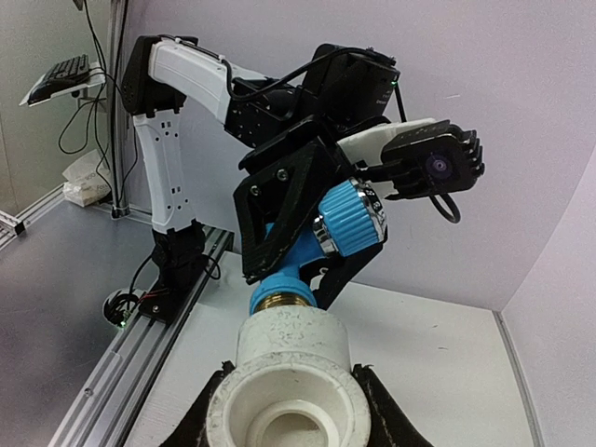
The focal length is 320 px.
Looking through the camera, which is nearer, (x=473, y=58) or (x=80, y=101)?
(x=473, y=58)

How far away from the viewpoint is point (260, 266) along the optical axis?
0.467 ft

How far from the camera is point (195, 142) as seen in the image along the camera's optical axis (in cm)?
65.9

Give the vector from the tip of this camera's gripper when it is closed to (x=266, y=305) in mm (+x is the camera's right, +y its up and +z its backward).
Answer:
(-12, 20, -27)

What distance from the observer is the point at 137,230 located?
72.9cm

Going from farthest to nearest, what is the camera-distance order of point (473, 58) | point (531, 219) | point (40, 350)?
point (531, 219) → point (473, 58) → point (40, 350)

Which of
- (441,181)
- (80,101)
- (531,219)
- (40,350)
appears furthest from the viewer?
(80,101)

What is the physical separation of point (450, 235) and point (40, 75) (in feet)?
5.41

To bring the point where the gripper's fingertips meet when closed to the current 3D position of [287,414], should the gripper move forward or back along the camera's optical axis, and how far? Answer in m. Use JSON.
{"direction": "back", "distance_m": 0.019}

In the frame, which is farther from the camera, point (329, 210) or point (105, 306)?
point (105, 306)

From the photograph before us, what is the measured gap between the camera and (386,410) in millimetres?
69

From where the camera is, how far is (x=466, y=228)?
0.64 meters

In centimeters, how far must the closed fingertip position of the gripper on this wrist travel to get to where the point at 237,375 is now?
3.4

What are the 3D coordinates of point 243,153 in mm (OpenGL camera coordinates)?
(-99, 148, -653)

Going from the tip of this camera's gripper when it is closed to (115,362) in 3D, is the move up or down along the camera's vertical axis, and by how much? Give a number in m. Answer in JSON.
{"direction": "down", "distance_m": 0.172}

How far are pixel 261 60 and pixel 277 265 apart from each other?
51.8 cm

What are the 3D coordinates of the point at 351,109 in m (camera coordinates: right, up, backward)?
(0.048, 0.090, -0.239)

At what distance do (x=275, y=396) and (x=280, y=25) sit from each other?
591mm

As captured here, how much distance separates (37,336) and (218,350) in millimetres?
338

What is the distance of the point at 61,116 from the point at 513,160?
1606 mm

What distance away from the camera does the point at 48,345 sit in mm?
418

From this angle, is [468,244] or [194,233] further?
[468,244]

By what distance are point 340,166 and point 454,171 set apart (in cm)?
6.5

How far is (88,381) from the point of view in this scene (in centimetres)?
38.9

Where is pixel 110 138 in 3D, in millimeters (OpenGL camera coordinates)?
(-422, 201, -651)

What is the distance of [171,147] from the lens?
46.5 centimetres

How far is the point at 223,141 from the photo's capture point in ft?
2.12
